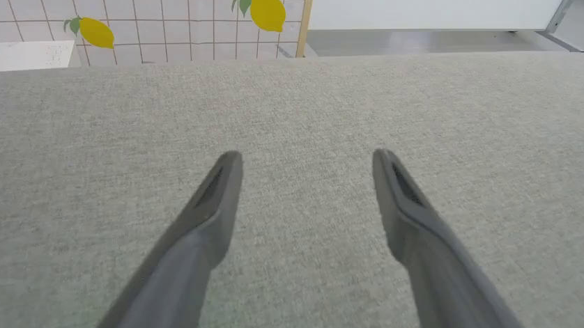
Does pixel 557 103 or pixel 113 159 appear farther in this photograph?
pixel 557 103

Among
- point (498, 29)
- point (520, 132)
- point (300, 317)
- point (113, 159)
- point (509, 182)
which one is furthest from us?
point (498, 29)

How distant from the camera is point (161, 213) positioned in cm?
13.2

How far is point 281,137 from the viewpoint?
0.575 feet

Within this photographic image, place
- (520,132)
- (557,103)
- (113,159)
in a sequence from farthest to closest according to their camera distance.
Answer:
(557,103) > (520,132) > (113,159)

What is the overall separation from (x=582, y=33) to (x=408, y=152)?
2114 mm

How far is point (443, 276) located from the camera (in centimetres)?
7.0

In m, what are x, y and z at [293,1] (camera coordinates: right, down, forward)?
(0.002, -0.356, 0.719)

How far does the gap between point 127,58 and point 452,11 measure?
3.396 feet

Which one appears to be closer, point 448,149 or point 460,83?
point 448,149

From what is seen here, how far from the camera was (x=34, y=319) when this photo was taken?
0.100m

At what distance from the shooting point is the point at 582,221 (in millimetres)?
159

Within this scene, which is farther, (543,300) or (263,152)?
(263,152)

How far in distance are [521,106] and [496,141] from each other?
6.7 centimetres

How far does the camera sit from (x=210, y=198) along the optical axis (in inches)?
3.60

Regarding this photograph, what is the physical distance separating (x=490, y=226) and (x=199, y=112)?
0.498 ft

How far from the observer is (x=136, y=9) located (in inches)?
24.74

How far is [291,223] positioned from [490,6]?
4.529 feet

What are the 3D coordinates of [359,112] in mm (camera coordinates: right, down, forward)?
(41, -31, 204)

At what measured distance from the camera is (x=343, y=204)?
0.147 metres

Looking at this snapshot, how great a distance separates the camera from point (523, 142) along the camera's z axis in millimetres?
203

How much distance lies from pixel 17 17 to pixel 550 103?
784 millimetres

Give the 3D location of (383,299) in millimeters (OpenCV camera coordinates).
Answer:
(31, 46, 119)
